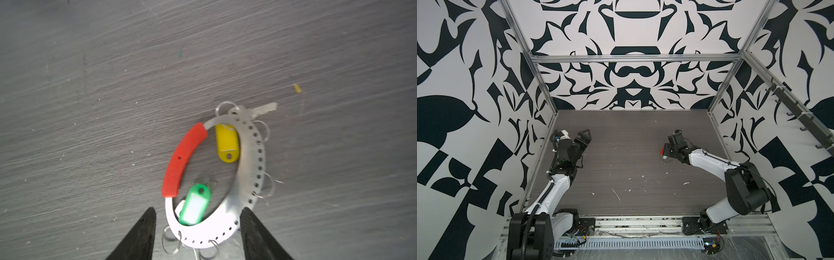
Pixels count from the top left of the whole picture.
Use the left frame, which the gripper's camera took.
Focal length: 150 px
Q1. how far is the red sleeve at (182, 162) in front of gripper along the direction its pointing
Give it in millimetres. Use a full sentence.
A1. The approach-axis offset between the TCP and the red sleeve at (182, 162) is 64 millimetres.

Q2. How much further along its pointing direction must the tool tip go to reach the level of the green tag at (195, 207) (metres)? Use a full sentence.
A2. The axial distance from the jaws to the green tag at (195, 207) is 0.038 metres.

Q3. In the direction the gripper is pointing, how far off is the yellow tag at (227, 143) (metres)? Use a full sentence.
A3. The along-axis distance from the fingertips to the yellow tag at (227, 143) works out to 0.074 metres.

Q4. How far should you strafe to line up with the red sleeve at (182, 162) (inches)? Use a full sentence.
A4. The horizontal offset in the image from the tool tip to the red sleeve at (182, 162) is 0.6 inches to the left.

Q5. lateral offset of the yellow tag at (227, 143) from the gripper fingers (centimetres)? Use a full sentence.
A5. In the left-right direction, the yellow tag at (227, 143) is displaced from the claw by 3.3 centimetres to the right.

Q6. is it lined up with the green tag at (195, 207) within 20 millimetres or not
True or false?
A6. False.

